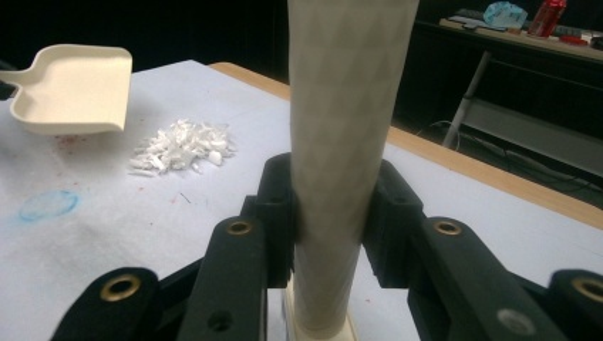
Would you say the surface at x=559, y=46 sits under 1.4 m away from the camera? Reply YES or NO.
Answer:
YES.
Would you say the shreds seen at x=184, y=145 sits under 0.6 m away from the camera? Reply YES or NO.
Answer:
YES.
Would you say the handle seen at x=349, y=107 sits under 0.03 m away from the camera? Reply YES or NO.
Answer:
NO.
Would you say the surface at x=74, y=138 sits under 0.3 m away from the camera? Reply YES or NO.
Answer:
NO.
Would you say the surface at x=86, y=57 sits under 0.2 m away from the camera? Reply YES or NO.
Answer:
NO.
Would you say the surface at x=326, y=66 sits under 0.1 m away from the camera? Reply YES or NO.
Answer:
YES.
